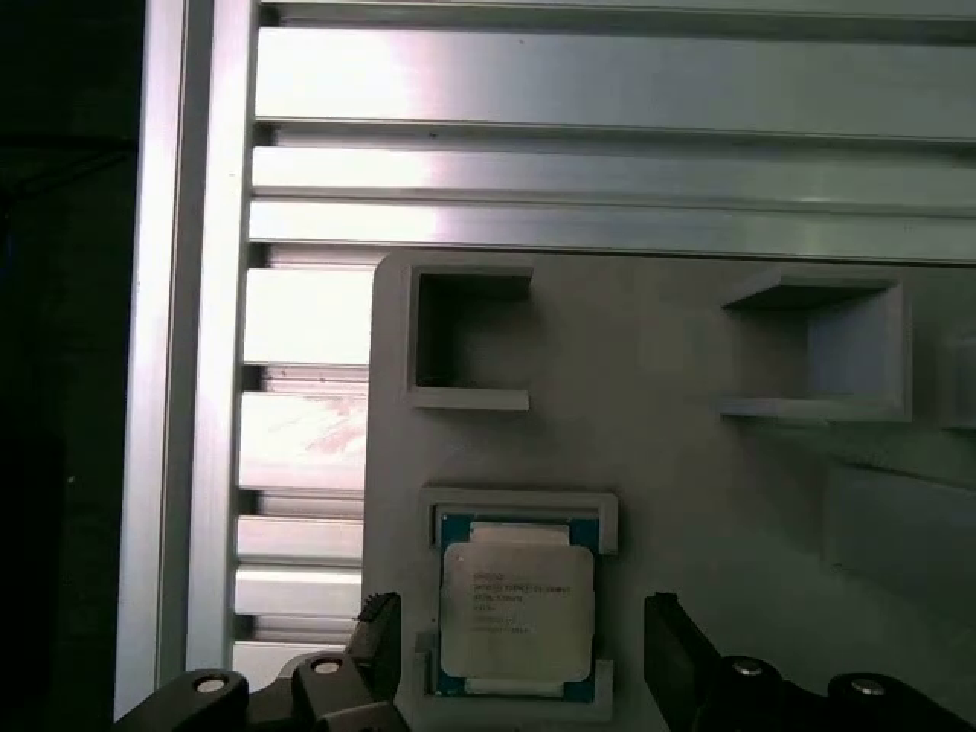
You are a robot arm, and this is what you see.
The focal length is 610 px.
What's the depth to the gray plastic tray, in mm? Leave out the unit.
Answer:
187
